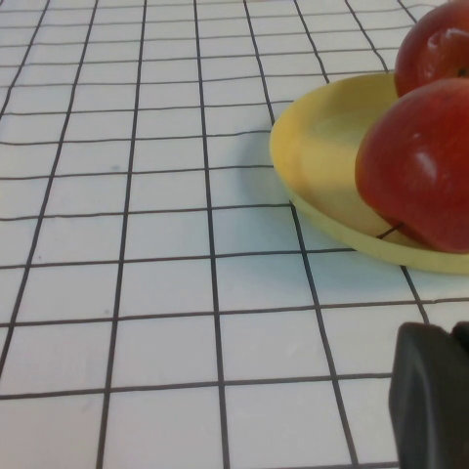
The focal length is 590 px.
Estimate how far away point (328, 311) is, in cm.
27.1
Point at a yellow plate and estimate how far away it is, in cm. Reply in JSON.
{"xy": [318, 134], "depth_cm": 37.3}
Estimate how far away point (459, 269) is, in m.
0.27
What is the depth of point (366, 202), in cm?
28.5
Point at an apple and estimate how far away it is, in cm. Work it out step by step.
Position in the image: (444, 161)
Edges: (443, 79), (443, 250)
Size in the image = 250 - 79 = 171 px
Actual size: about 7.6 cm
Distance from the camera = focal length * actual size / size in the image = 590 * 7.6 / 171 = 26.2 cm
